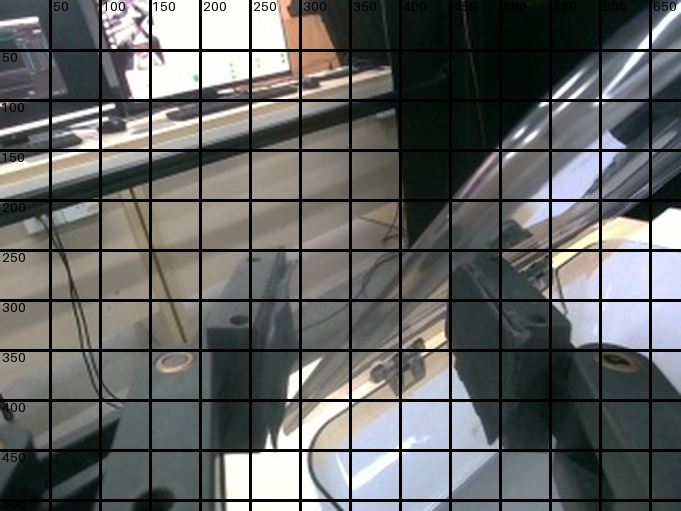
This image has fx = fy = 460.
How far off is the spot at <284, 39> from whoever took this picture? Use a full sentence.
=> From the lens, the spot at <284, 39> is about 1.66 m away.
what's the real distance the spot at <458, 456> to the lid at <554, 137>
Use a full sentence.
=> In the real scene, the spot at <458, 456> and the lid at <554, 137> are separated by 0.22 m, point to point.
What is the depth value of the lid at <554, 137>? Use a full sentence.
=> Measured from the camera, the lid at <554, 137> is 0.08 m away.
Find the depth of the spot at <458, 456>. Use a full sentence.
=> Measured from the camera, the spot at <458, 456> is 0.25 m away.
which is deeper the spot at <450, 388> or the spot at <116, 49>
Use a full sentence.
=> From the camera's viewpoint, the farther of the spot at <450, 388> and the spot at <116, 49> is the spot at <116, 49>.
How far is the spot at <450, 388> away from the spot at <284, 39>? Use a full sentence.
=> A string stretched from the spot at <450, 388> to the spot at <284, 39> would measure 1.68 m.
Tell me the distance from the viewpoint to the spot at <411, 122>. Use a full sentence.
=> The distance between the lens and the spot at <411, 122> is 1.31 m.
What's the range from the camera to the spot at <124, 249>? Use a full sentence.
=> The distance from the camera to the spot at <124, 249> is 1.24 m.
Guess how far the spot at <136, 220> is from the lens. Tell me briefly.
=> The spot at <136, 220> sits 1.24 m from the camera.
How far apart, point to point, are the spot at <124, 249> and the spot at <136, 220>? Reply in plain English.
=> Straight-line distance, the spot at <124, 249> to the spot at <136, 220>: 0.09 m.
